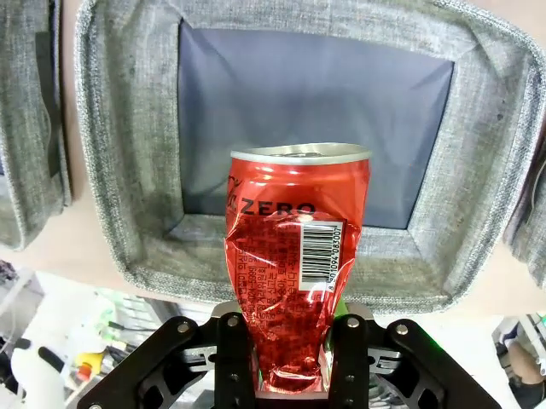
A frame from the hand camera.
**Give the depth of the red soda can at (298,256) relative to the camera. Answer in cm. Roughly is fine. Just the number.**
10

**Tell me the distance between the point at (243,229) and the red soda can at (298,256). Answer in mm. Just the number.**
19

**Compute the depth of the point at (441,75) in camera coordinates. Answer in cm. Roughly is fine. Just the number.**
20

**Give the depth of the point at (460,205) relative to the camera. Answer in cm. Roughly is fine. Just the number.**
23

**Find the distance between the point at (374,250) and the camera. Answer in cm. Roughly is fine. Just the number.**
28

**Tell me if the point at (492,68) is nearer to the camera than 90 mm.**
nope

